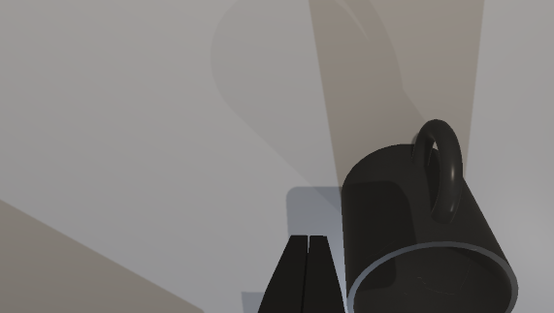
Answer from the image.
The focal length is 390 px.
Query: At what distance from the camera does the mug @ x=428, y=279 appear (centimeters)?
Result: Its depth is about 24.2 centimetres.
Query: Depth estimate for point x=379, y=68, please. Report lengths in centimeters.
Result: 21.3 centimetres or so.
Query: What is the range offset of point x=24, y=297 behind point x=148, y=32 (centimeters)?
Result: 13.4 centimetres, approximately.
